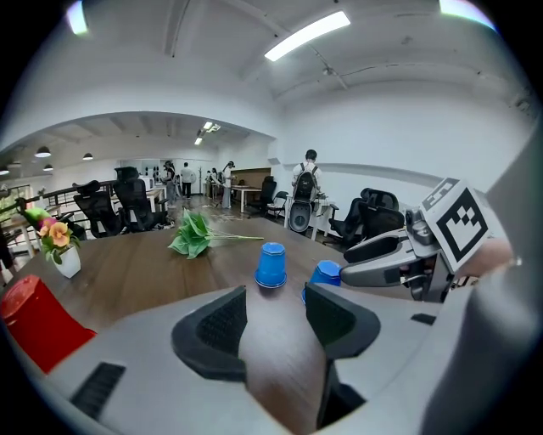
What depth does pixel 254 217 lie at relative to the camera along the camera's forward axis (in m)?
3.346

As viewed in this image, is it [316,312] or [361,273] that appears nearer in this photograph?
[316,312]

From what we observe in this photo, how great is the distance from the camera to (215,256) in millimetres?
335

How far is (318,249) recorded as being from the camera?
1.428ft

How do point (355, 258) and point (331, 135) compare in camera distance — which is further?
point (331, 135)

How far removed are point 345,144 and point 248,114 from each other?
206.6 cm

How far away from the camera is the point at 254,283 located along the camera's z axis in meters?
0.258

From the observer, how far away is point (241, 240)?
453mm

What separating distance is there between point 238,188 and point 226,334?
13.137 ft

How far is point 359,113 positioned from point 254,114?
208.2cm

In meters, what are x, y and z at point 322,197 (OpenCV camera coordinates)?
(0.892, -0.425, 2.213)

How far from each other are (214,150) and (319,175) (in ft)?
16.361

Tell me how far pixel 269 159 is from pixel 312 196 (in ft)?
6.700

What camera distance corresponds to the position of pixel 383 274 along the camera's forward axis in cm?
11.0

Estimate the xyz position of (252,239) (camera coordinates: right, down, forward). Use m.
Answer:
(-0.078, 0.068, 0.468)

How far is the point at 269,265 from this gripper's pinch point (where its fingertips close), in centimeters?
14.2

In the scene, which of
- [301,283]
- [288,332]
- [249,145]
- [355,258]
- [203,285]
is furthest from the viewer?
[249,145]

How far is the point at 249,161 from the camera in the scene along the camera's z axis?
405.0 cm

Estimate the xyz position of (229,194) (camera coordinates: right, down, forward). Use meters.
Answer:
(-1.463, -0.893, 4.077)

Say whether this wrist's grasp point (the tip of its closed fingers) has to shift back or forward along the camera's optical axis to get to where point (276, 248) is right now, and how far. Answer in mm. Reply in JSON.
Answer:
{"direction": "forward", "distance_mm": 149}

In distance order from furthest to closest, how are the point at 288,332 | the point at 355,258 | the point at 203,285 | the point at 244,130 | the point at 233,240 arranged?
the point at 244,130, the point at 233,240, the point at 203,285, the point at 355,258, the point at 288,332

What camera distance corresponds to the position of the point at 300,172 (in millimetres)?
1679

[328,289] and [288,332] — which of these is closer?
[328,289]

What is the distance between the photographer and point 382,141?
4.694 ft

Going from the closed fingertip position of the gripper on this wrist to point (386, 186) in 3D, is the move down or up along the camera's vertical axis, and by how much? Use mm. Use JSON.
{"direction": "up", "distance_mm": 595}

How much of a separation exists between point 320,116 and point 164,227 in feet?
11.901

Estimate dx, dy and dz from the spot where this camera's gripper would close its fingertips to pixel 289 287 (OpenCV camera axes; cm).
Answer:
(2.7, 8.9, 14.5)
